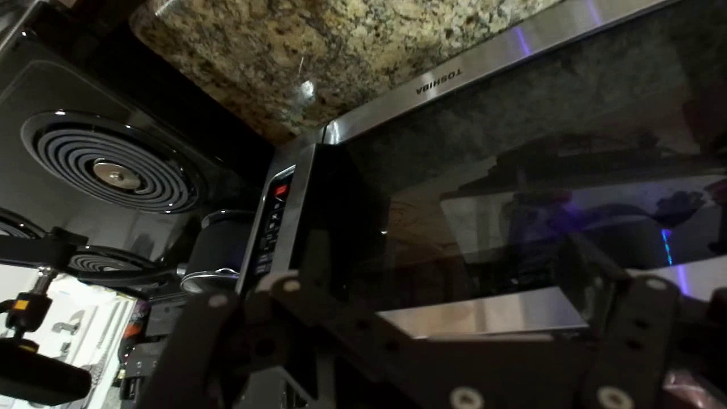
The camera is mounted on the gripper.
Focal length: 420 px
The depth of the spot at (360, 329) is 9.0 centimetres.
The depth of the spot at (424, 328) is 28.2 centimetres.
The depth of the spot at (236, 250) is 63.0 centimetres.
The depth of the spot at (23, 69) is 43.0 centimetres.
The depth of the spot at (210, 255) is 63.9 centimetres.
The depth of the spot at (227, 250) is 63.3 centimetres.
